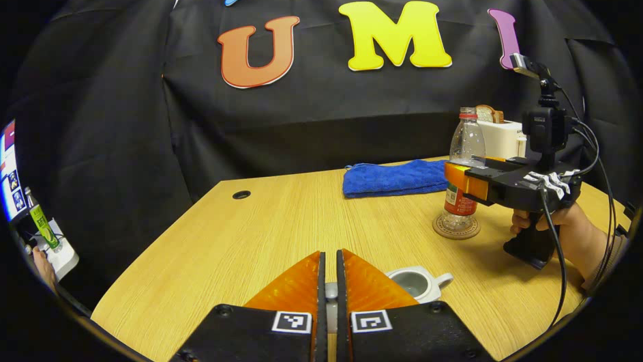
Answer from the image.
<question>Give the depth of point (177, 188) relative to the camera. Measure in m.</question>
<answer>It's 0.713 meters away.</answer>
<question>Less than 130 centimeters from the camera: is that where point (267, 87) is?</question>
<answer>yep</answer>
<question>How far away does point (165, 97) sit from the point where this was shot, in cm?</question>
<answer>I'd say 62.5 centimeters.</answer>
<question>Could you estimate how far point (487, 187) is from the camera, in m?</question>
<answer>I'd say 0.191 meters.</answer>
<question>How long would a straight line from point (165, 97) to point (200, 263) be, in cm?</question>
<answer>They're about 73.3 centimeters apart.</answer>
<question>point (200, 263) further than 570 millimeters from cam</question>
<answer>nope</answer>
